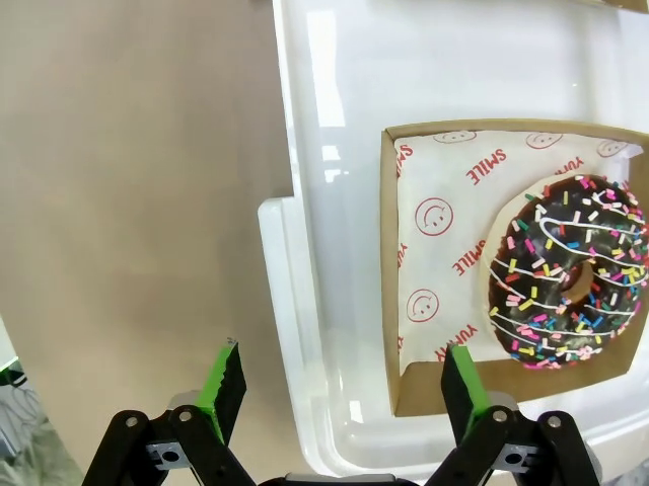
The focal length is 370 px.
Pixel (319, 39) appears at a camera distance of 14 centimetres.
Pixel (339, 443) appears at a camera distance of 20 centimetres.
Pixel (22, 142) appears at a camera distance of 17 centimetres.
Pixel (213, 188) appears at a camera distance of 18 centimetres.
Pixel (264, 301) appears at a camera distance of 19 centimetres.
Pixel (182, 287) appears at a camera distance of 19 centimetres.
